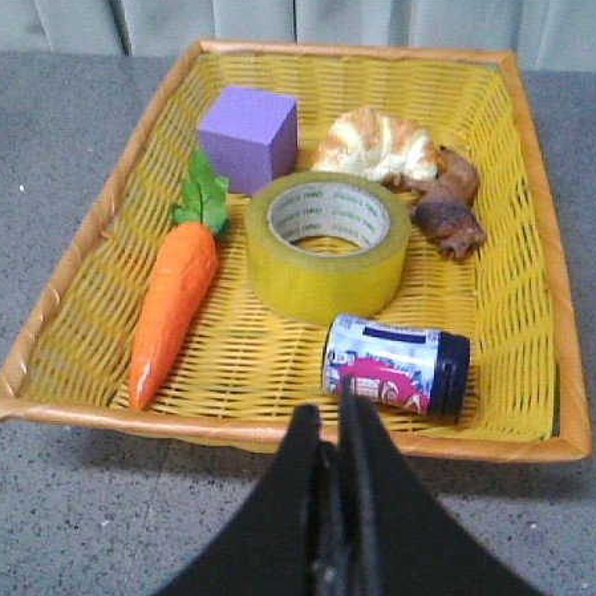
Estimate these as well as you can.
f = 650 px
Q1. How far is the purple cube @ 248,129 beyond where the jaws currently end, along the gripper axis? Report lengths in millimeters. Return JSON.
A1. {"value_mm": 394}

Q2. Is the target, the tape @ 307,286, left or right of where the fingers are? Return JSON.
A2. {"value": "left"}

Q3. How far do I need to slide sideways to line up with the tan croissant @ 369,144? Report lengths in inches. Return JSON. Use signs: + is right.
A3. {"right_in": 1.2}

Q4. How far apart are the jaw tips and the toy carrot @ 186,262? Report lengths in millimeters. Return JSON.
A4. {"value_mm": 325}

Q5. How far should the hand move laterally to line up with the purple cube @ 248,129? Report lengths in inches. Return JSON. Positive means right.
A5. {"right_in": -2.4}

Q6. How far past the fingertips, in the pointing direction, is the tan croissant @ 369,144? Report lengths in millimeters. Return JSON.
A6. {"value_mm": 404}

